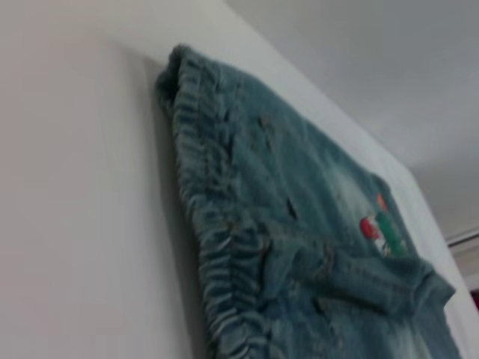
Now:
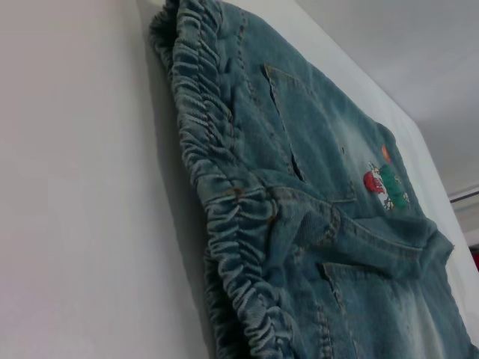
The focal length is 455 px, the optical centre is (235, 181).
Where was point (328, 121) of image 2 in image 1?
[323, 168]
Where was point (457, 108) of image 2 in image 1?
[450, 158]
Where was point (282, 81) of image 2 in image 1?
[278, 132]
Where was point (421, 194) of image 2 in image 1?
[420, 241]
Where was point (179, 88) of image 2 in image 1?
[180, 133]
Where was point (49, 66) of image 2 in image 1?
[69, 116]
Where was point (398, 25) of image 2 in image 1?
[386, 82]
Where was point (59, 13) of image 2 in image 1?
[78, 72]
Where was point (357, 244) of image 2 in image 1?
[351, 280]
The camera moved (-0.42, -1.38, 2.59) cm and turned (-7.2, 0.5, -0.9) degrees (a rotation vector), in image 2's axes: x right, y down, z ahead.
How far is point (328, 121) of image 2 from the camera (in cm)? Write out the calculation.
Same point in image 1: (323, 168)
Lens distortion: small
With the camera's turn undone = (323, 168) rotated by (7.2, -0.5, 0.9) degrees = (321, 112)
Shift in y = 112 - 121 = -9 px, too small to triangulate
Depth by eye ≈ 49.5 cm
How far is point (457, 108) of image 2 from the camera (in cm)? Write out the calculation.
Same point in image 1: (450, 158)
Lens distortion: small
With the camera's turn undone = (450, 158) rotated by (7.2, -0.5, 0.9) degrees = (449, 104)
Shift in x = 449 - 457 = -8 px, too small to triangulate
Depth by eye ≈ 87.4 cm
